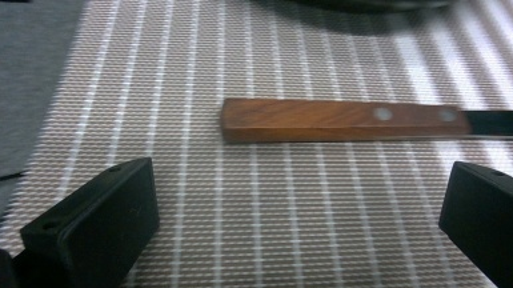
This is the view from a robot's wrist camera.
the knife handle length (millimeters) ... 101
width of the knife handle in scene (millimeters) ... 16
estimated depth of the placemat (millimeters) ... 99
